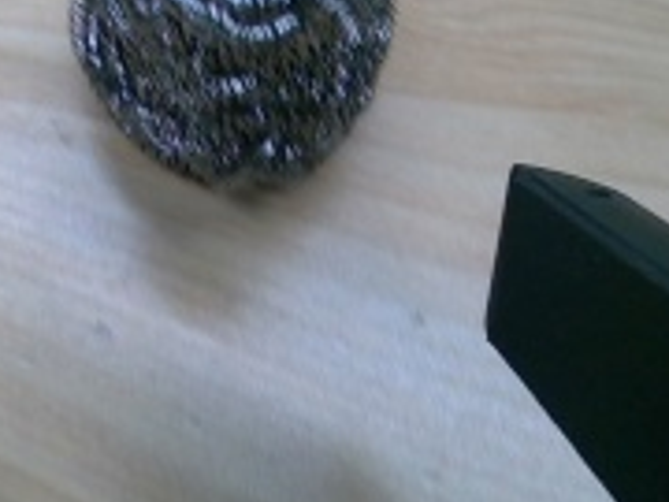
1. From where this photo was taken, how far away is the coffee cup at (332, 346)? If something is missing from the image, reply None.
None
2. What's the distance to the spot at (9, 396) from the camera position?
13.1 centimetres
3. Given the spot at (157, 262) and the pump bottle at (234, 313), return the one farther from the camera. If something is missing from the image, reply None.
None
4. Give the pixel coordinates of a coiled steel-wool scourer. If something is missing from the image, reply None.
(236, 16)
